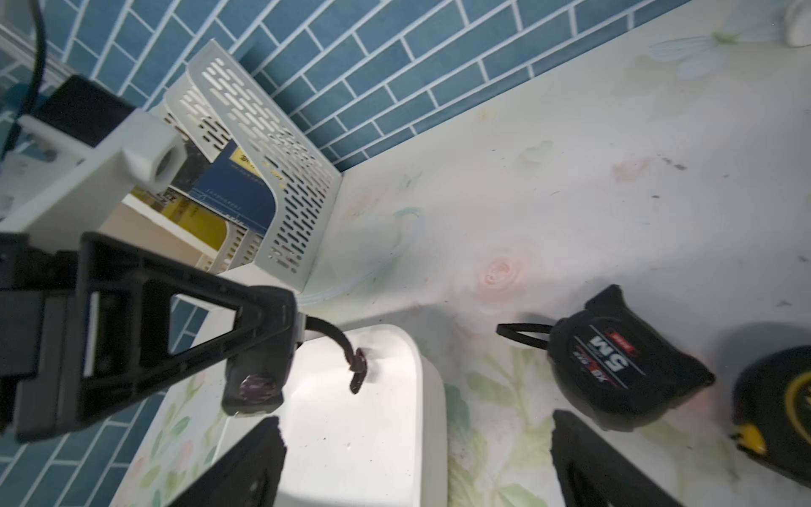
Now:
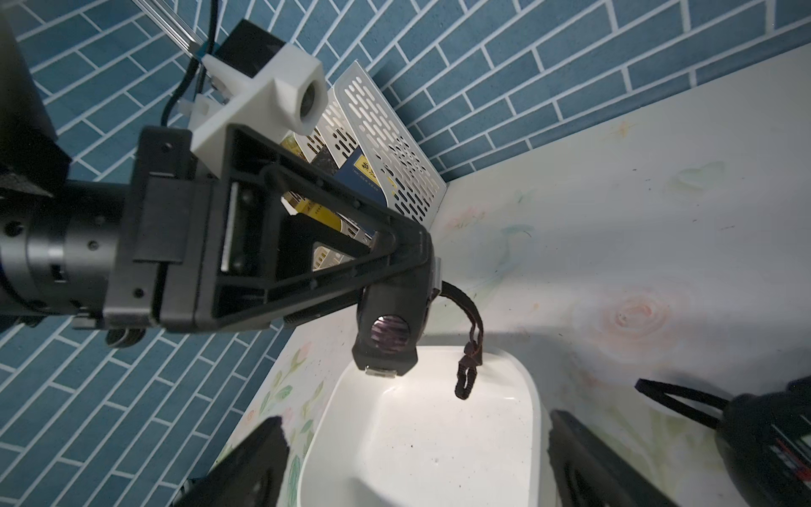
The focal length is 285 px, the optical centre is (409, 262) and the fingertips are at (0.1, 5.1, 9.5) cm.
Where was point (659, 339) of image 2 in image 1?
[515, 289]
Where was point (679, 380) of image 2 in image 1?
[527, 319]
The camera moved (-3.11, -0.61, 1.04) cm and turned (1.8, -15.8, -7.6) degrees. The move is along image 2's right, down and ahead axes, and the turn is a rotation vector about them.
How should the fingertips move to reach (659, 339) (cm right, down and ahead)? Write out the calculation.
Match in image 1: (515, 289)
Lens distortion: small
Corrected for the turn = (515, 289) rotated by (-1.8, 15.8, 7.6) degrees = (612, 325)
Shift in x = 612 - 659 = -47 px
Pixels from centre = 612 - 409 = 203 px
Depth = (focal length * move right - pixels from centre * move ahead) / shift = (285 * (-3.11) - 203 * 1.04) / (-47) = (-886.35 - 211.12) / (-47) = -1097.47 / (-47) = 23.4 cm
Right of the camera ~ 20.6 cm
Down from the camera ~ 5.8 cm
Offset = (right, down, depth) - fingertips = (20.6, 5.8, 23.4) - (0.1, 5.1, 9.5) = (20.5, 0.7, 13.9) cm
Between the fingers? no
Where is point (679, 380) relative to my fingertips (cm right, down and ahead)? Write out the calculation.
Match in image 1: (527, 319)
Lens distortion: small
Corrected for the turn = (527, 319) rotated by (-1.8, 15.8, 7.6) degrees = (624, 363)
Shift in x = 624 - 679 = -55 px
Pixels from centre = 624 - 409 = 215 px
Depth = (focal length * move right - pixels from centre * move ahead) / shift = (285 * (-3.11) - 215 * 1.04) / (-55) = (-886.35 - 223.6) / (-55) = -1109.95 / (-55) = 20.2 cm
Right of the camera ~ 19.1 cm
Down from the camera ~ 7.8 cm
Offset = (right, down, depth) - fingertips = (19.1, 7.8, 20.2) - (0.1, 5.1, 9.5) = (19.0, 2.7, 10.7) cm
Between the fingers? no
